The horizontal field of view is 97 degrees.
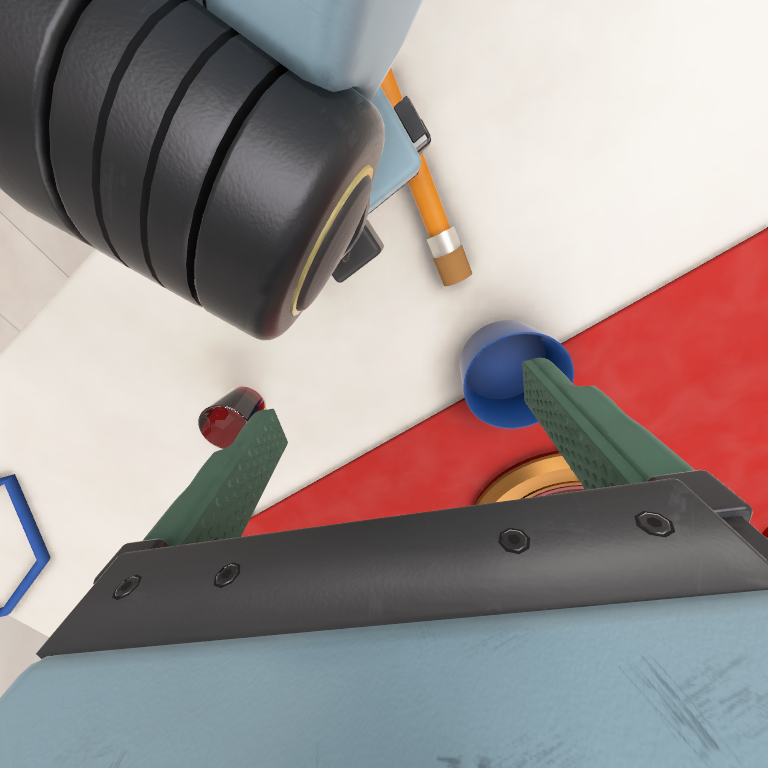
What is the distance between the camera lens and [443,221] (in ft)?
0.959

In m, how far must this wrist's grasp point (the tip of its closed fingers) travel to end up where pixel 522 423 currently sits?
0.230

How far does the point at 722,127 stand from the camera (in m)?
0.273

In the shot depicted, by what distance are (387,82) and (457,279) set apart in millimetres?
156

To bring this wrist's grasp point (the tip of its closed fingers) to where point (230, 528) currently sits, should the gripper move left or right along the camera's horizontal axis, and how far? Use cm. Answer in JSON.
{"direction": "left", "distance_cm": 5.6}

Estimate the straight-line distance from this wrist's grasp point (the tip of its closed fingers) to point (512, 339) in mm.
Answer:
239

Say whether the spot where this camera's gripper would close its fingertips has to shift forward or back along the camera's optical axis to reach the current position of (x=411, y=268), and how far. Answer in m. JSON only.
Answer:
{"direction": "forward", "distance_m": 0.178}

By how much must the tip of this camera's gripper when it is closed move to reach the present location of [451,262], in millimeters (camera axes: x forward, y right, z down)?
(149, 54, -117)

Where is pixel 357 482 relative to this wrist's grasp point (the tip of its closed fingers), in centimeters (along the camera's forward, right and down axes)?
(29.1, -4.0, 12.0)

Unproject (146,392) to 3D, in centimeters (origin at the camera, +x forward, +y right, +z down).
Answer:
(40.6, -28.5, 1.0)

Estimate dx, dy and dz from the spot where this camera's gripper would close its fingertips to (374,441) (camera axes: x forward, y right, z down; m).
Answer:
(0.270, -0.017, 0.062)

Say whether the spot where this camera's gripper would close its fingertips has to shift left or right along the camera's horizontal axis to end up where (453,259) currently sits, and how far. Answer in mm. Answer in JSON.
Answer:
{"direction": "right", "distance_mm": 56}

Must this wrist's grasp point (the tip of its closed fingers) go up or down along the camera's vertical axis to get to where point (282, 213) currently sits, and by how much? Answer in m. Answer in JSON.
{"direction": "up", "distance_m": 0.042}

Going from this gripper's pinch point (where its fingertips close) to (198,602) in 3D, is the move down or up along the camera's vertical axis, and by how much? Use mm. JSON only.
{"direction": "down", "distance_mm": 28}

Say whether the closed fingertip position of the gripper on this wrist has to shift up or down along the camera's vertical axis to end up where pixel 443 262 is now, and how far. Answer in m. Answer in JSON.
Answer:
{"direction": "up", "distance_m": 0.118}

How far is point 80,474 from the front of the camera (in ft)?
1.538

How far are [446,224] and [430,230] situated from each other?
14 mm

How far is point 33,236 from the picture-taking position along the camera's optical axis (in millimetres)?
1063

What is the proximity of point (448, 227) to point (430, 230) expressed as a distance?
1.6cm

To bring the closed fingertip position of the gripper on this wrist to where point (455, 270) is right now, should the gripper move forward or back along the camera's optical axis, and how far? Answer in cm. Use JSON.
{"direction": "forward", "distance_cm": 15.2}
